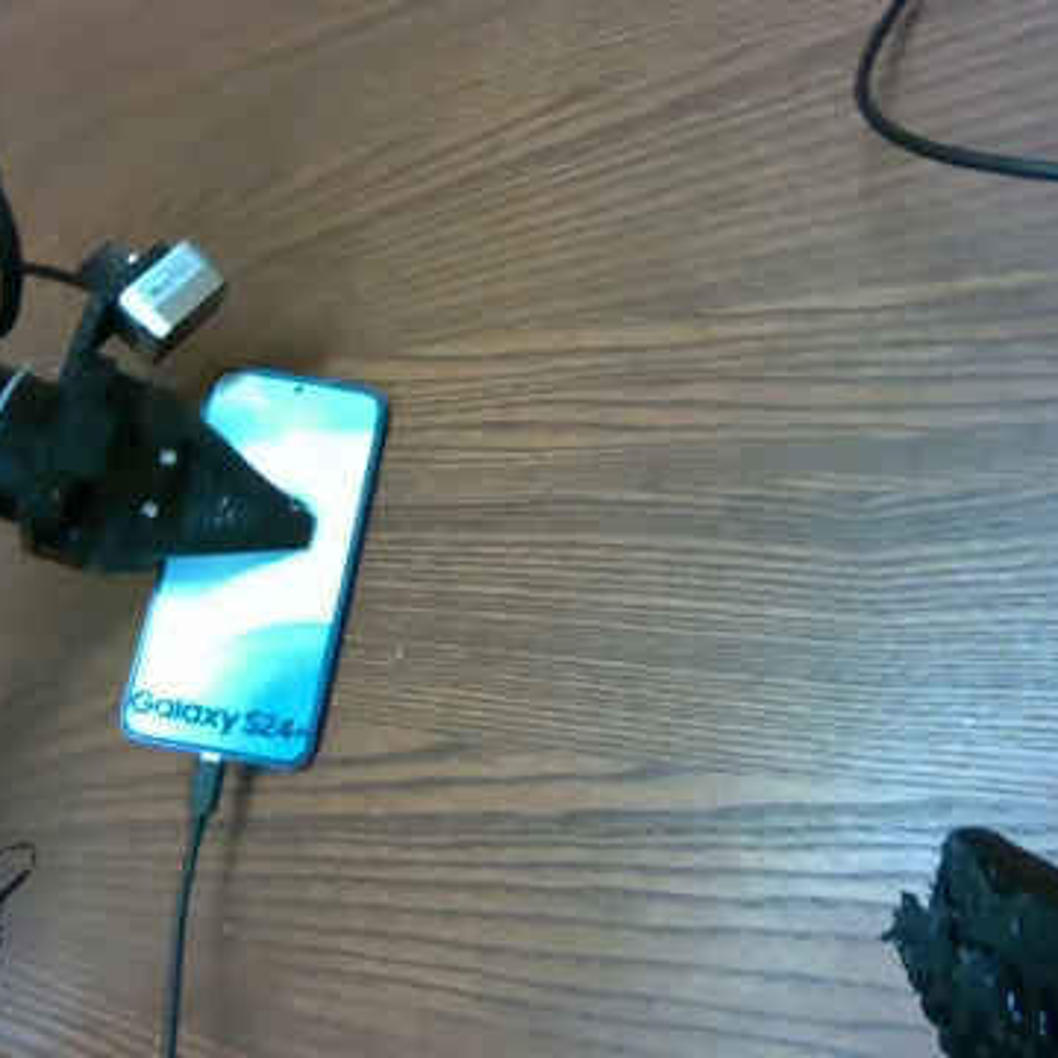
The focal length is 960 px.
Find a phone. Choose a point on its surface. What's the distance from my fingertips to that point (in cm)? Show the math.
Where the fingertips would meet: at (471, 874), depth ≈ 9.5 cm
Phone: at (242, 630), depth ≈ 38.6 cm
Forward = object depth − fingertip depth = 38.6 − 9.5 = 29.1 cm
Right of the fingertips ≈ -9.3 cm
Down from the fingertips ≈ 0.8 cm
Total distance = √(forward² + right² + down²) = √(29.1² + (-9.3)² + 0.8²) = 30.6 cm
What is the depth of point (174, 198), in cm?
55.1
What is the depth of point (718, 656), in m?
0.307
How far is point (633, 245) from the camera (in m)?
0.376
